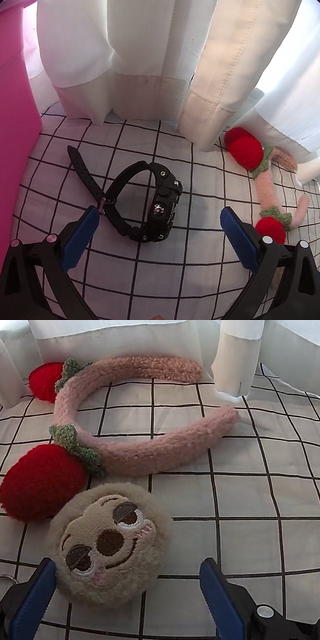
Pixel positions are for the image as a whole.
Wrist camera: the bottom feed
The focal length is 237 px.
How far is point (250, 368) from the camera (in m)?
0.169
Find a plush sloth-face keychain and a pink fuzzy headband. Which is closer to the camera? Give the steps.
Plush sloth-face keychain: pixel (108, 544), depth ≈ 11.6 cm
Pink fuzzy headband: pixel (135, 444), depth ≈ 15.9 cm
Compare the depths: 11.6 < 15.9
Answer: plush sloth-face keychain
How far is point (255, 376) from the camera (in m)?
0.222
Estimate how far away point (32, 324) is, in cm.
16.8
